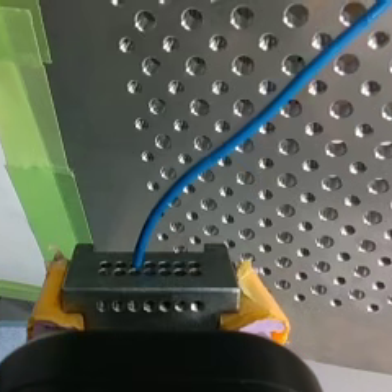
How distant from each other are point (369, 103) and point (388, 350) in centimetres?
18.0

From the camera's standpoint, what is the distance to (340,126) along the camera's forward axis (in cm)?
22.4

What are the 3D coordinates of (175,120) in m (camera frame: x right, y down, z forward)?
(-0.010, -0.037, 0.240)

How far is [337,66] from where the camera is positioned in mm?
208

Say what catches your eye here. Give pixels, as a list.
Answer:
- blue cable (218, 156)

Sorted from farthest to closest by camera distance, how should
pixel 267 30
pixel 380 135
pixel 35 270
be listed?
pixel 35 270 → pixel 380 135 → pixel 267 30

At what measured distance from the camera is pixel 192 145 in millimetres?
249

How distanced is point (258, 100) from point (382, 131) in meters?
0.054

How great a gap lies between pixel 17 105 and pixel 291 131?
141 millimetres

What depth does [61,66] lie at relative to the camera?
0.766ft

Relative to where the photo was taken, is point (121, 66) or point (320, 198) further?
point (320, 198)

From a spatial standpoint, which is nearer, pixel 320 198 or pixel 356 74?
pixel 356 74

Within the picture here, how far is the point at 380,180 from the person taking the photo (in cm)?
24.1

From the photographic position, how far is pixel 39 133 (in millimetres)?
265

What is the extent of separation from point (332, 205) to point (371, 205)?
0.018m

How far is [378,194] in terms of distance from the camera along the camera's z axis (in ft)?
0.803

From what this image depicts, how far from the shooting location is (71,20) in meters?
0.216

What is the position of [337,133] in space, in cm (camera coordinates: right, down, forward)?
(6.2, -2.8, 22.7)
